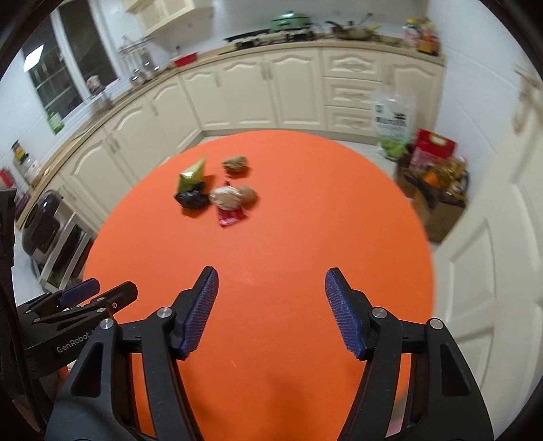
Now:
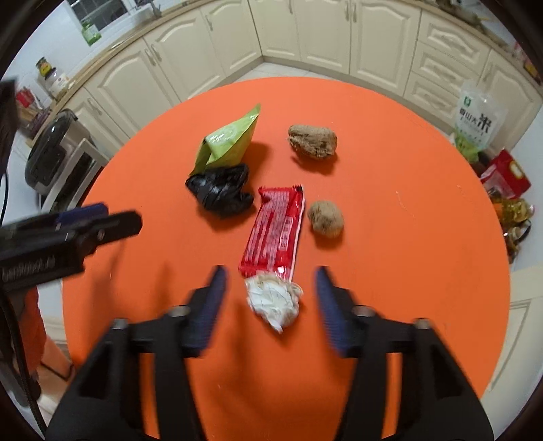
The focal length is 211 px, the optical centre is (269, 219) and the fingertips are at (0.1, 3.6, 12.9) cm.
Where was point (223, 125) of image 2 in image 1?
[186, 168]
